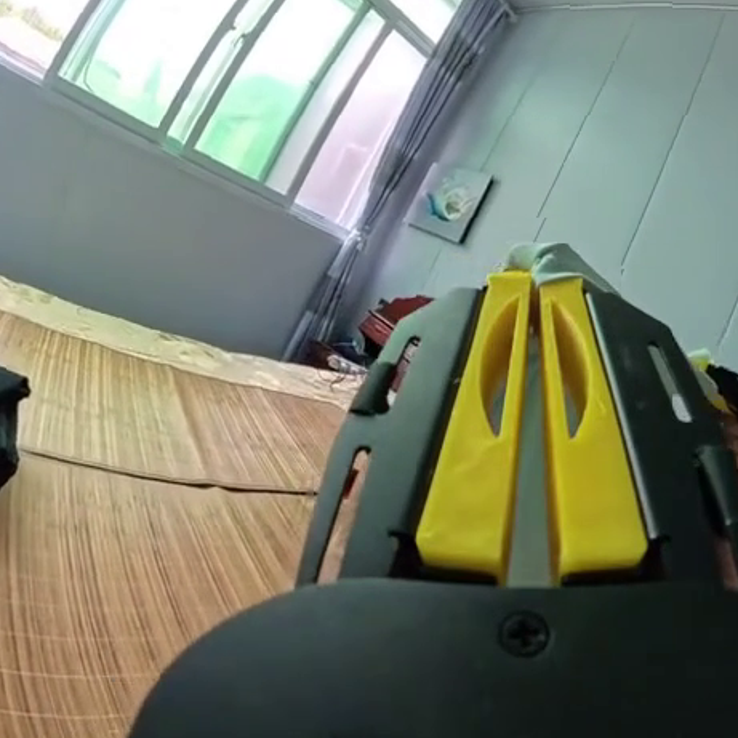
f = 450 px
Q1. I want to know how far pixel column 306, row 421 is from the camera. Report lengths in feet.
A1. 6.3

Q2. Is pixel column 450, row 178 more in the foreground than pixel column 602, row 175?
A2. no

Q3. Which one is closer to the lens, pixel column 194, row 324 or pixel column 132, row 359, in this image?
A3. pixel column 132, row 359

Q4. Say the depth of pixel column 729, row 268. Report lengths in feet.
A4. 5.3

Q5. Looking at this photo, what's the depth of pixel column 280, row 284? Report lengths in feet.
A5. 10.3

